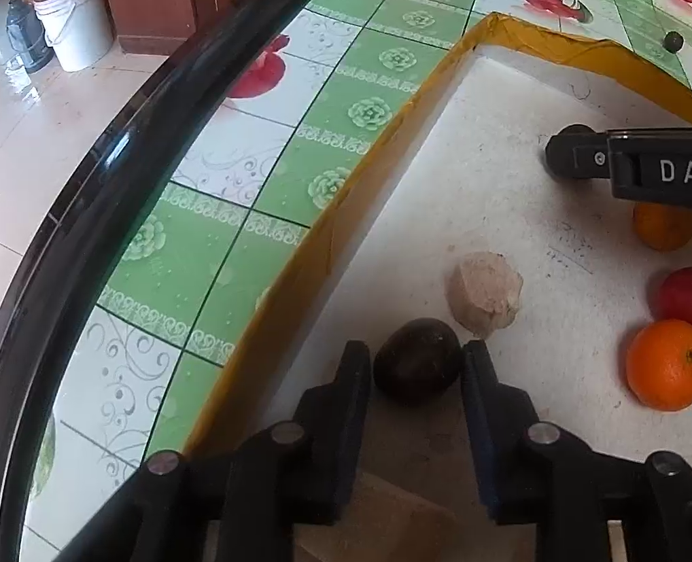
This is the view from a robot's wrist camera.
Which is nearer to us in this shot, point x=308, y=18 or point x=654, y=140?
Point x=654, y=140
Which is nearer to us in this shot, point x=79, y=334 or point x=517, y=28?
Point x=79, y=334
Which is nearer to us in this shot, point x=133, y=110 or point x=370, y=275?
Point x=370, y=275
I'm wondering how far point x=79, y=334 is from point x=308, y=18. Roughly is fine. Write numbers in words.
Twenty-one centimetres
How far back from the lens is point x=613, y=243? Roughly is fine. Write numbers in words.
Sixteen centimetres
Quick check: how far is point x=613, y=243 from point x=654, y=140? Roughly is fine. Write numbers in words.
Nine centimetres
how far between point x=133, y=110 and point x=517, y=28
Roughly is fine. Write numbers in words.
Twenty-one centimetres
